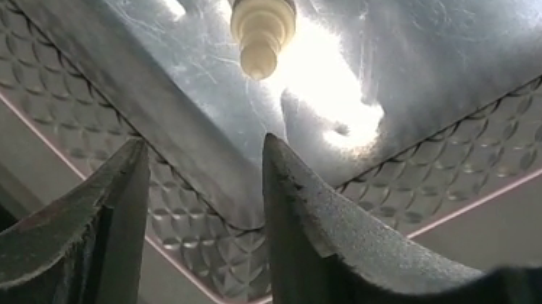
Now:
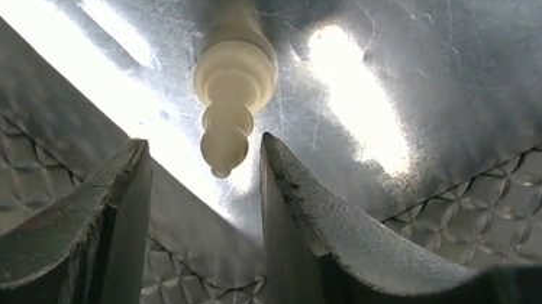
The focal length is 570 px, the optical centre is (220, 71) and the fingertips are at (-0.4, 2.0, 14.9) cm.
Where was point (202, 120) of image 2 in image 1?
[239, 48]
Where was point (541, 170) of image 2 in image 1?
[513, 109]
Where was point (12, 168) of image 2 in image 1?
[73, 99]
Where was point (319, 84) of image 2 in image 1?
[332, 32]
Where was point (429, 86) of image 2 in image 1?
[421, 36]
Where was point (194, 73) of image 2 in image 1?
[231, 17]
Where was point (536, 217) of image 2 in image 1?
[509, 141]
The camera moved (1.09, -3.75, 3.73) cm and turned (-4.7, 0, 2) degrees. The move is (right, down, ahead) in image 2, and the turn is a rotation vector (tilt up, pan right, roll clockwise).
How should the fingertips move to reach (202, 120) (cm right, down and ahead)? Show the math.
In image 1: (239, 48)
Lens distortion: small
Corrected for the turn = (239, 48) rotated by (4.7, 0, -2) degrees = (237, 0)
Parallax in y = 0 - 120 = -120 px
Pixels from centre = 0 - 71 = -71 px
Depth = (focal length * move down - pixels from centre * move ahead) / parallax = (570 * (-3.75) - (-71) * 3.73) / (-120) = (-2137.5 - (-264.83)) / (-120) = -1872.67 / (-120) = 15.6 cm
Right of the camera = (x - centre x) * depth / focal length = (202 - 220) * 15.6 / 570 = -0.5 cm
Down from the camera = (y - centre y) * depth / focal length = (120 - 71) * 15.6 / 570 = 1.3 cm
From the fingertips = (right, down, depth) - fingertips = (-0.5, 1.3, 15.6) - (-0.4, 2.0, 14.9) = (-0.1, -0.7, 0.7) cm
Between the fingers? maybe
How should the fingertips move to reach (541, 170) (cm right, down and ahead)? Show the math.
In image 1: (513, 109)
Lens distortion: small
Corrected for the turn = (513, 109) rotated by (4.7, 0, -2) degrees = (513, 52)
Parallax in y = 52 - 170 = -118 px
Pixels from centre = 52 - 71 = -19 px
Depth = (focal length * move down - pixels from centre * move ahead) / parallax = (570 * (-3.75) - (-19) * 3.73) / (-118) = (-2137.5 - (-70.87)) / (-118) = -2066.63 / (-118) = 17.5 cm
Right of the camera ~ 10.0 cm
Down from the camera ~ 3.1 cm
From the fingertips = (right, down, depth) - fingertips = (10.0, 3.1, 17.5) - (-0.4, 2.0, 14.9) = (10.4, 1.1, 2.6) cm
Between the fingers? no
